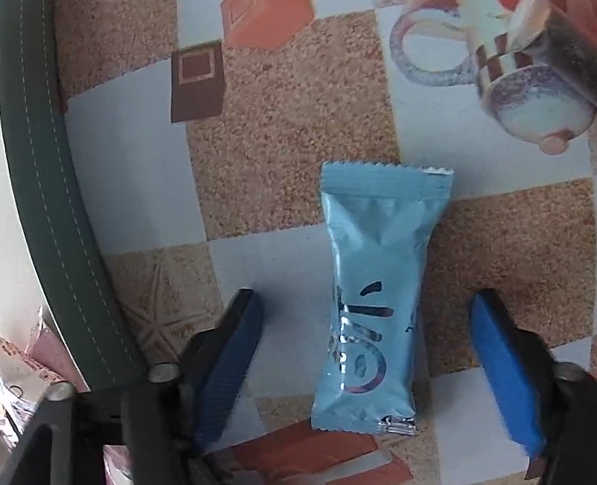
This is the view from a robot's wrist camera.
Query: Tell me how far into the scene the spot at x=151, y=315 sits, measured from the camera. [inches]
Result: 5.6 in
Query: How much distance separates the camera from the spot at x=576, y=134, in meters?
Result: 0.097 m
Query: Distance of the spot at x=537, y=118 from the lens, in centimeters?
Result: 9.8 cm
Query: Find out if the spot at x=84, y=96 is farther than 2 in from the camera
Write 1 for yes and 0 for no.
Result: 1
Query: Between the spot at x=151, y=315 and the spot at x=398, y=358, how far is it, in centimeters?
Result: 9.4 cm
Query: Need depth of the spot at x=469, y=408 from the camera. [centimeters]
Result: 12.9 cm
